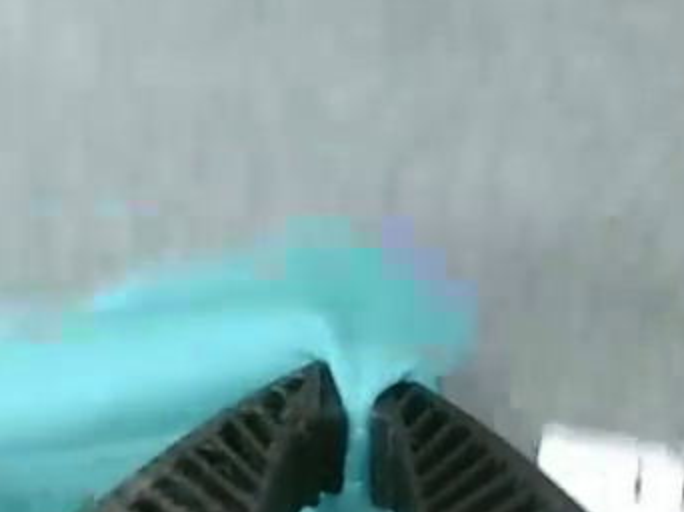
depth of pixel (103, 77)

321 mm

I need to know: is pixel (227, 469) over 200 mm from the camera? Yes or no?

no

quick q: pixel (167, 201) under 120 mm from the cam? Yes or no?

no

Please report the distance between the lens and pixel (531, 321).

302 mm

